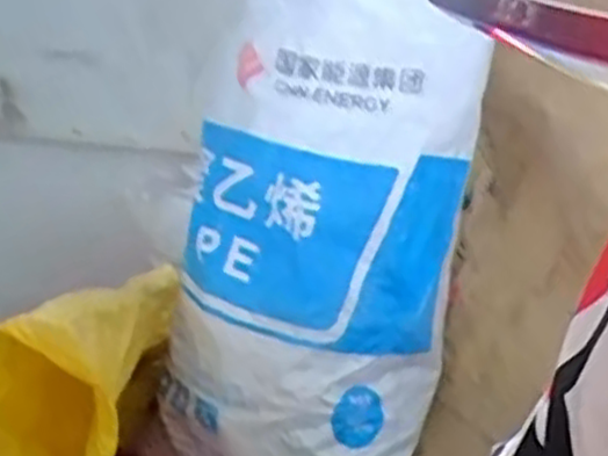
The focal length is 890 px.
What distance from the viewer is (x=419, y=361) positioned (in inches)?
44.54

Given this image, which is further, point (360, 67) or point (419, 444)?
point (419, 444)

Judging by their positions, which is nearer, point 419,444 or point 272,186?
point 272,186

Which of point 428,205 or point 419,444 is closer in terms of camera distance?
point 428,205

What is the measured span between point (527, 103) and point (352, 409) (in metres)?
0.470

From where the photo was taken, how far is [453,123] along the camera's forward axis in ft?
3.527

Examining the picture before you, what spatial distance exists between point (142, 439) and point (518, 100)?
70.8 cm

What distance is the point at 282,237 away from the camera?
3.518ft

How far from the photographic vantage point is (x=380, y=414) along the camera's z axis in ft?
3.614

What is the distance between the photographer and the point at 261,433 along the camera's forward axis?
1054 millimetres

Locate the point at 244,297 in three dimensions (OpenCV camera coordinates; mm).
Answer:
(-74, 87, 1100)

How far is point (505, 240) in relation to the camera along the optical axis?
3.999ft

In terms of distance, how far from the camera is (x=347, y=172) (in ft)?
3.433

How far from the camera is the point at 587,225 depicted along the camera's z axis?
1.083m

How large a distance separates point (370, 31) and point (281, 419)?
1.567 ft

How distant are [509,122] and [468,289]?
0.775ft

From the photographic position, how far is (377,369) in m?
1.097

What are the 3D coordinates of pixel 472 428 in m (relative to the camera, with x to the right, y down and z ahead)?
(0.230, 0.273, 1.208)

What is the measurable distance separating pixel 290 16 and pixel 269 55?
2.03 inches

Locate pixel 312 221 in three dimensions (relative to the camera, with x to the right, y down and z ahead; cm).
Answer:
(1.0, -0.8, 104.9)

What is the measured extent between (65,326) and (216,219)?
23.5 centimetres
